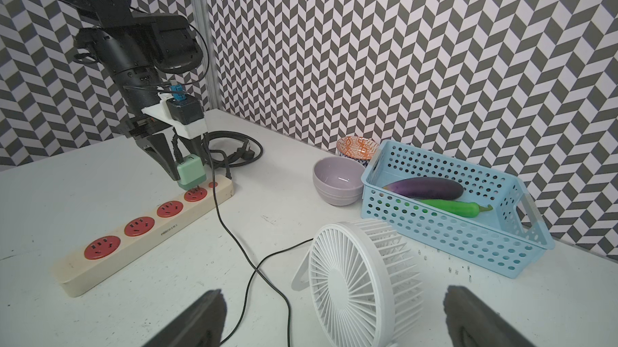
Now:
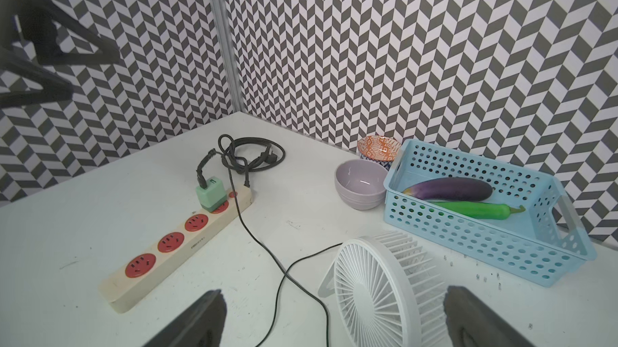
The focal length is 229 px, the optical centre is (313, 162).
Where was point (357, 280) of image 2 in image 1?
[333, 266]
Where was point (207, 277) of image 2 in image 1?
[173, 269]
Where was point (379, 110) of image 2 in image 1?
[358, 111]
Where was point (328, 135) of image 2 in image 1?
[307, 135]
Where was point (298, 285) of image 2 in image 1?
[267, 281]
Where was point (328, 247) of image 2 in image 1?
[303, 242]
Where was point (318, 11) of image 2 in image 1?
[301, 10]
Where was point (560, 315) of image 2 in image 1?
[525, 305]
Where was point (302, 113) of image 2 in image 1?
[282, 113]
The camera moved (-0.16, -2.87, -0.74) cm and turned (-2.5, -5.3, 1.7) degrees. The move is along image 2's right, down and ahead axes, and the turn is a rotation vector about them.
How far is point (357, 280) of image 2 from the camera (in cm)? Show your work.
Match in image 1: (333, 266)
Lens distortion: small, but non-square pixels can throw off triangulation
Depth by eye: about 24.4 cm
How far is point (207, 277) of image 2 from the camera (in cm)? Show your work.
Match in image 1: (173, 269)
Lens distortion: small, but non-square pixels can throw off triangulation
Depth by eye: about 34.5 cm
